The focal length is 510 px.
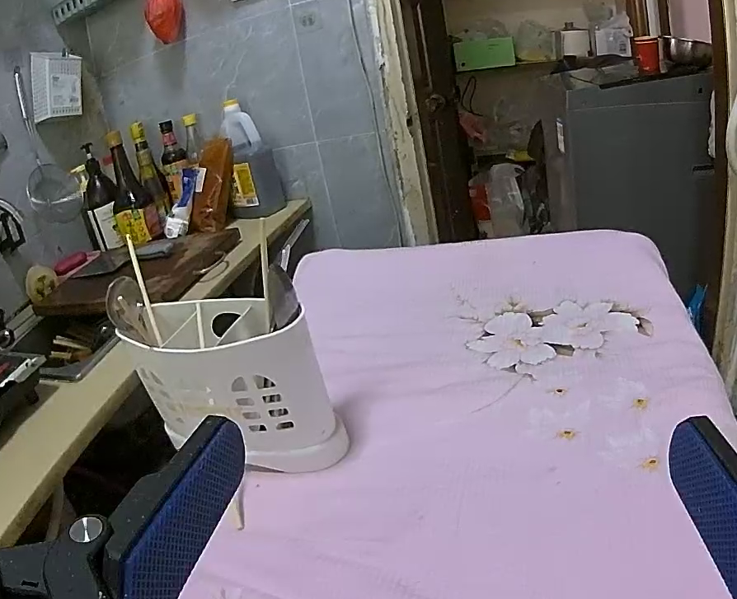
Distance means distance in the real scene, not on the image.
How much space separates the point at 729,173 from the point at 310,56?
0.924m

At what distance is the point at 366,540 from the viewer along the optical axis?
1.050 ft

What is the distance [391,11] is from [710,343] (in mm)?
1128

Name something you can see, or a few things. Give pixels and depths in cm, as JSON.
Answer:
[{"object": "pink flowered tablecloth", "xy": [490, 503], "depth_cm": 32.2}, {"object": "white slotted utensil caddy", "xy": [239, 380], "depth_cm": 36.2}]

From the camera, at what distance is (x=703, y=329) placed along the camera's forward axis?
1174 millimetres

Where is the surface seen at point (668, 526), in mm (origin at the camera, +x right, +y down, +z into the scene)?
(184, 150, 258)

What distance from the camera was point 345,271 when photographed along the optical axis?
68.9 centimetres

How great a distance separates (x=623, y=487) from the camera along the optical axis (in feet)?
0.976

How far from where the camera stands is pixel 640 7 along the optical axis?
158.8 centimetres

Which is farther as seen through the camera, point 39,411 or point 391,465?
point 39,411

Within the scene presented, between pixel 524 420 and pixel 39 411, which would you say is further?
pixel 39 411

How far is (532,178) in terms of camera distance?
6.061 feet

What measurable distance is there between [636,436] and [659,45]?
4.255ft

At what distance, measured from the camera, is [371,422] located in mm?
433

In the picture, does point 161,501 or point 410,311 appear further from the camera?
point 410,311

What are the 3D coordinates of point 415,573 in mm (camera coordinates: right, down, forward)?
(24, 174, 288)

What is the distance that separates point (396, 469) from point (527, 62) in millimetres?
1987

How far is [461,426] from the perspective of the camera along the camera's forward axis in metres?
0.400
